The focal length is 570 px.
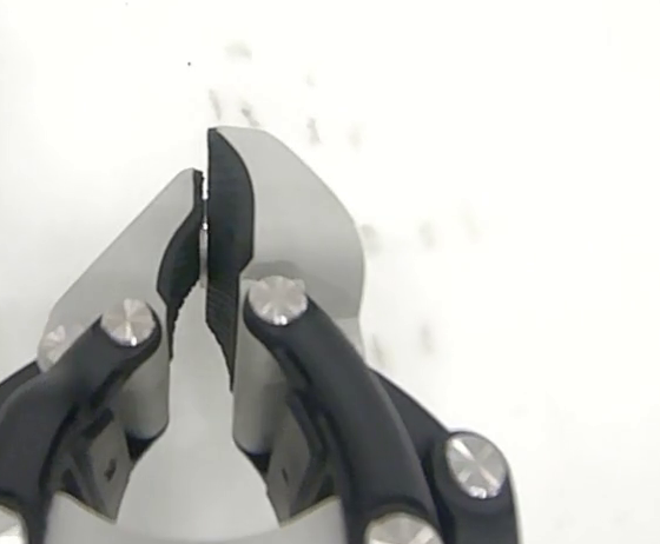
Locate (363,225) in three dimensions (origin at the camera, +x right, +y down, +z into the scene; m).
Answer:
(0.010, -0.013, 0.158)

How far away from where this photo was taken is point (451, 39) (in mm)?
173

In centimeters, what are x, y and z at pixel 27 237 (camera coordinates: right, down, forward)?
(-7.3, -0.8, 13.0)

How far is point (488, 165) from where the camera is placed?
0.172m

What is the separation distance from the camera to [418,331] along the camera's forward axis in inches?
6.33

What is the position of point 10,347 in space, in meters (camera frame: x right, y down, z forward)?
(-0.074, 0.020, 0.127)

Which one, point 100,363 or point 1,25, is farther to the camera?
point 1,25

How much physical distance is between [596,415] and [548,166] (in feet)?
0.222

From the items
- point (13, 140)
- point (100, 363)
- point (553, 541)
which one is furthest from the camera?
point (553, 541)

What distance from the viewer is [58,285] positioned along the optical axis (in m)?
0.131

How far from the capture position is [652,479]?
180 millimetres

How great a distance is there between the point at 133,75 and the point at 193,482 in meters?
0.104

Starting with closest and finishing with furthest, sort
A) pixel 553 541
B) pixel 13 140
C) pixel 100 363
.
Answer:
1. pixel 100 363
2. pixel 13 140
3. pixel 553 541

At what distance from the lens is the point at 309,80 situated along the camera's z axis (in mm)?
157

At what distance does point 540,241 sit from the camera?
0.575 ft

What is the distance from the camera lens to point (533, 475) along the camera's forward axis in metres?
0.168

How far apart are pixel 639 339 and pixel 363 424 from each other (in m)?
0.132

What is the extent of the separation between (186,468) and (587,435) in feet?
0.343

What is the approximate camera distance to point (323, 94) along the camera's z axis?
15.8 cm

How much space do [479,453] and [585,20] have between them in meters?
0.160

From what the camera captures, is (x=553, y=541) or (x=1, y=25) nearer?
(x=1, y=25)

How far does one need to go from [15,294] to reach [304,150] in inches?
3.32

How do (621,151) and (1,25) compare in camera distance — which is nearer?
(1,25)
